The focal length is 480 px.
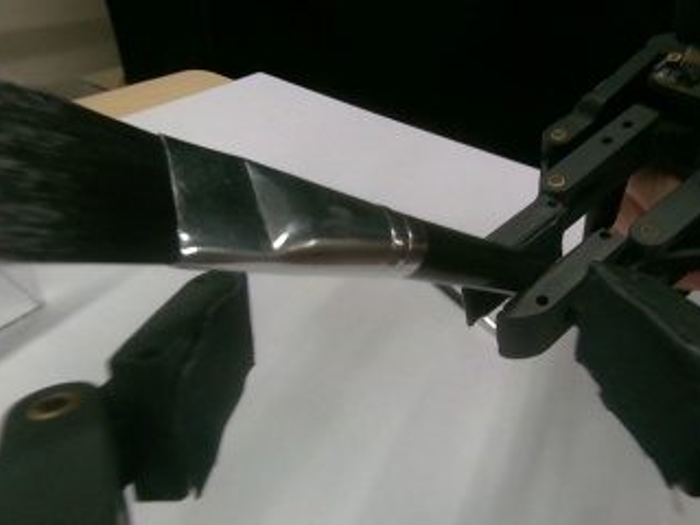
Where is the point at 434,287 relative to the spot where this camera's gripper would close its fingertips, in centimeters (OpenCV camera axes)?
(3.9, 0.8, 18.7)

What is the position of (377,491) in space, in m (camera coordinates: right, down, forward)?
(0.012, 0.095, 0.197)

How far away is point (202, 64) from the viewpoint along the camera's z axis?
132.1 cm

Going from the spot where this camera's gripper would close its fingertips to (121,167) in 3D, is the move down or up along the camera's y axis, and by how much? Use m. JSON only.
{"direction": "up", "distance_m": 0.017}

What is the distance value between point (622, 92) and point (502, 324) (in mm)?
104

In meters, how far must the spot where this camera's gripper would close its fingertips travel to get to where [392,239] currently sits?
0.04

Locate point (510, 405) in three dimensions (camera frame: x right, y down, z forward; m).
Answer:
(0.081, 0.072, 0.236)

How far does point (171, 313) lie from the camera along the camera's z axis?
7.5cm

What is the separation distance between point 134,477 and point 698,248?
14.0 cm

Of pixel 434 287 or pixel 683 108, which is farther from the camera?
pixel 434 287

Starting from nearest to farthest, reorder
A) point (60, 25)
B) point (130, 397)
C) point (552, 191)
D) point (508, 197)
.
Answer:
point (130, 397) < point (552, 191) < point (508, 197) < point (60, 25)

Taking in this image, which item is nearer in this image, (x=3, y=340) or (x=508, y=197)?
(x=3, y=340)

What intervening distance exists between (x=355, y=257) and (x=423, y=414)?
0.569 feet

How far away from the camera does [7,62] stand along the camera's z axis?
131.0 cm

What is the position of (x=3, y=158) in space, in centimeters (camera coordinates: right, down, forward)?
(-3.1, -0.9, 4.3)

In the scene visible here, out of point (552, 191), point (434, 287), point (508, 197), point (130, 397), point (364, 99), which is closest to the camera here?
point (130, 397)

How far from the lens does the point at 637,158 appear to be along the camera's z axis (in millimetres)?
161

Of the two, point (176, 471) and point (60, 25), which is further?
point (60, 25)

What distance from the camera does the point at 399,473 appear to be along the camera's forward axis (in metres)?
0.20

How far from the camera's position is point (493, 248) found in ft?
0.35

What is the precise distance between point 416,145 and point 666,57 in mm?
303

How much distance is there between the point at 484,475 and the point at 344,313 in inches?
4.43

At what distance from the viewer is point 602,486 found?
207 mm

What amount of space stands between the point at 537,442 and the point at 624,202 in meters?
0.12

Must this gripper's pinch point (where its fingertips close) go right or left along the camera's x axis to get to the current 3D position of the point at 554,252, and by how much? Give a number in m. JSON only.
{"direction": "right", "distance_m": 0.049}

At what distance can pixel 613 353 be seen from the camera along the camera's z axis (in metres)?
0.08

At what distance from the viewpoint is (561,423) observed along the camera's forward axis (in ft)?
0.76
